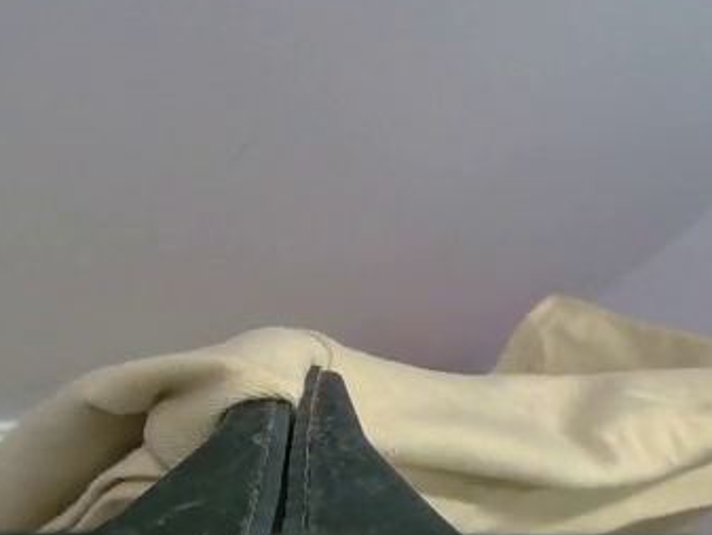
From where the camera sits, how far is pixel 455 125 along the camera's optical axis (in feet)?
1.902

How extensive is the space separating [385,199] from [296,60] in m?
0.175

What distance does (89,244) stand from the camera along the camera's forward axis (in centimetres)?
52.9

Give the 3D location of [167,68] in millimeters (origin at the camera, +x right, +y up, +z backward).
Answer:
(-100, 105, -440)

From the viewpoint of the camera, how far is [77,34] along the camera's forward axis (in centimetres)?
40.0

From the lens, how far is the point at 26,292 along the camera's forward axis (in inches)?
21.43

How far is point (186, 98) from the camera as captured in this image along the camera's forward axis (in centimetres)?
46.2

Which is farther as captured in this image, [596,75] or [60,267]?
[596,75]

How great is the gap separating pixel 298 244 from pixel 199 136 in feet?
0.518

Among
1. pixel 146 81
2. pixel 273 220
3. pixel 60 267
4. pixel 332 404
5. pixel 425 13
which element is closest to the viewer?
pixel 332 404

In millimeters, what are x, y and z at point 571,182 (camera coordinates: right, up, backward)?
(183, 72, -711)

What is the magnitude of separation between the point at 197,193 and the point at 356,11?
0.511 feet

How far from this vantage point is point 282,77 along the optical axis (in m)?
0.479

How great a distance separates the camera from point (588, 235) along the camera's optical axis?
0.809 m

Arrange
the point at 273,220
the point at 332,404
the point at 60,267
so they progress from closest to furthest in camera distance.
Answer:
the point at 332,404, the point at 60,267, the point at 273,220

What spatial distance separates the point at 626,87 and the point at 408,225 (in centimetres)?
19.3

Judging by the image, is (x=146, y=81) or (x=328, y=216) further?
(x=328, y=216)

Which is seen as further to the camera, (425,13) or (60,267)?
(60,267)

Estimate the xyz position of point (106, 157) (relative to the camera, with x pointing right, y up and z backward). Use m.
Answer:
(-0.144, 0.063, -0.474)

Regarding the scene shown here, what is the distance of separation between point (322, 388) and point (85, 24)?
32.7cm

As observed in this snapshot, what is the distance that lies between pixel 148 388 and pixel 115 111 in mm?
345

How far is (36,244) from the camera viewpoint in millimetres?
510

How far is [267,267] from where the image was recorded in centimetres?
63.6
